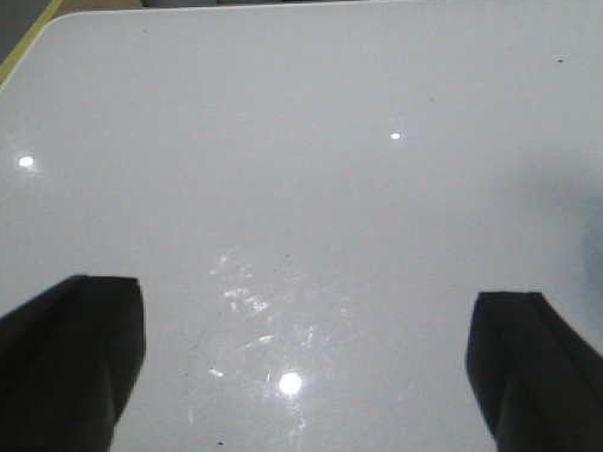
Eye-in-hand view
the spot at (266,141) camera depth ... 0.57 m
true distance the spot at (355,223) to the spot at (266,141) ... 0.14 m
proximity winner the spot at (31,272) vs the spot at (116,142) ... The spot at (31,272)
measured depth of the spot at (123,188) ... 0.53 m
